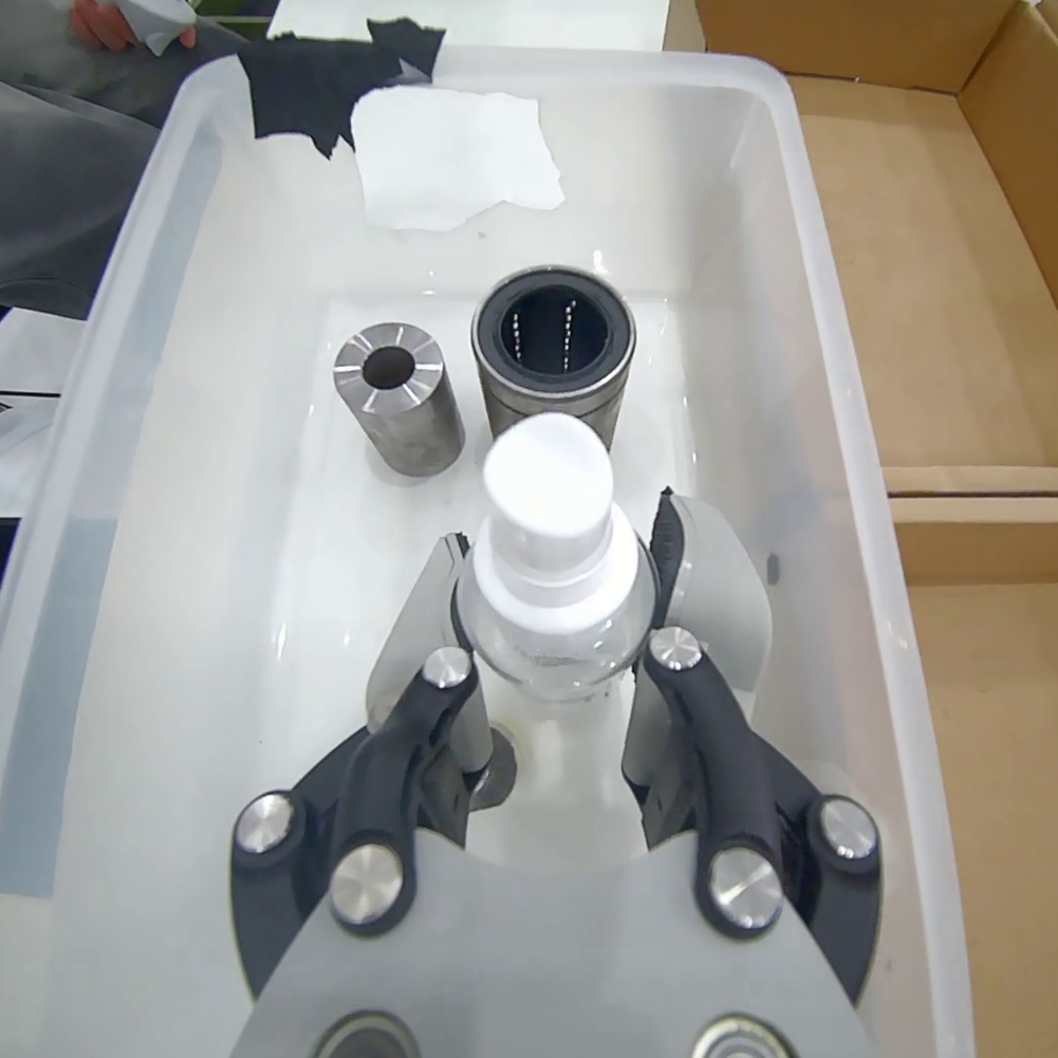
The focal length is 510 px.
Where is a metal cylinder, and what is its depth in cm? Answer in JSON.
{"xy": [397, 407], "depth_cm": 17.2}
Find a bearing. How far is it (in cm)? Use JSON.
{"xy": [554, 353], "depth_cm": 18.8}
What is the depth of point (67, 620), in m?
0.117
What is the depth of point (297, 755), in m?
0.186
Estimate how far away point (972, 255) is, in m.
0.265
